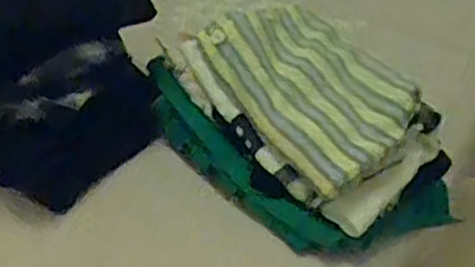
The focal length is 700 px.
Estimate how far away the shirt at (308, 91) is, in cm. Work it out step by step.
Opposite edges: (227, 14), (381, 169)
True size ~ 22.0 cm
Apparent size = sqrt((381 - 227)**2 + (169 - 14)**2) = 218 px
Depth = focal length * true size / apparent size = 700 * 22.0 / 218 = 70.6 cm
